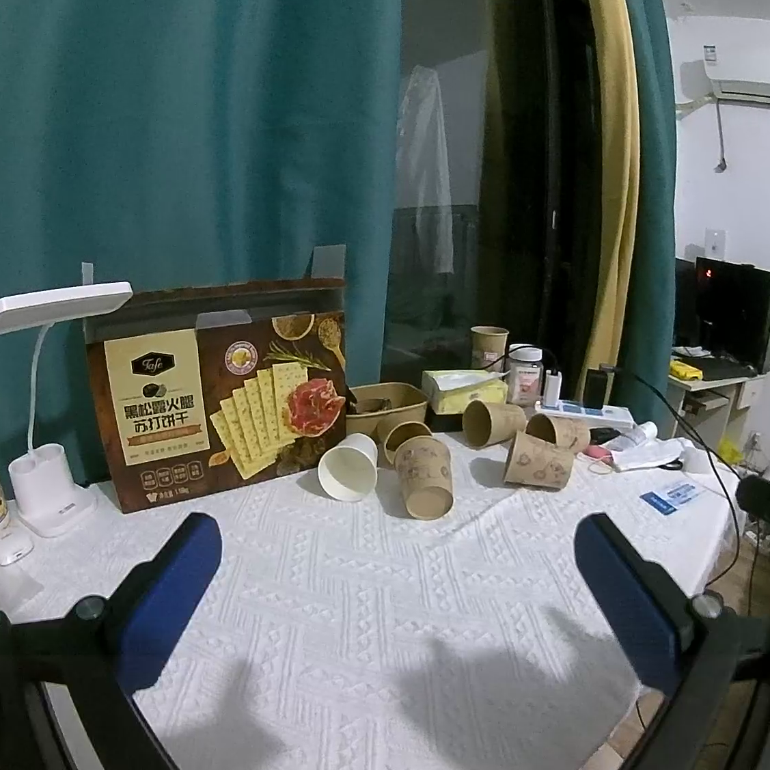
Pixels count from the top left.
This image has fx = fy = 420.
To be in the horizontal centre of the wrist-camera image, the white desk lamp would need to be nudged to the right.
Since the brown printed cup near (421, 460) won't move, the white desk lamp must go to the right in the image to meet it.
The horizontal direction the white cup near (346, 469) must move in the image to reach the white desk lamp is left.
